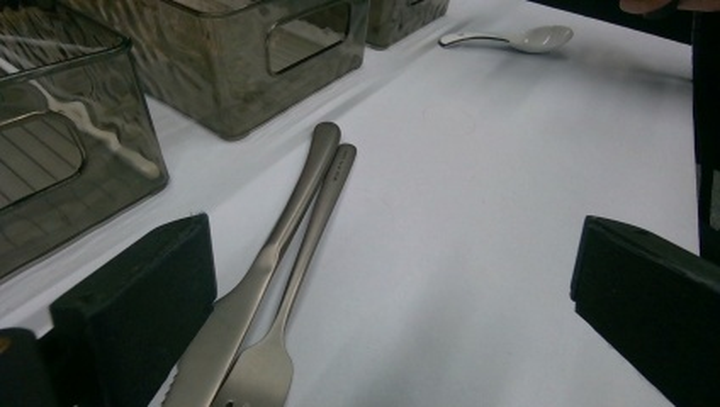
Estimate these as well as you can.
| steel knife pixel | <281, 246> |
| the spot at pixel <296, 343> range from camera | 148 millimeters. |
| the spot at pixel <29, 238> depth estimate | 153 millimeters. |
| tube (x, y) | Not in view. |
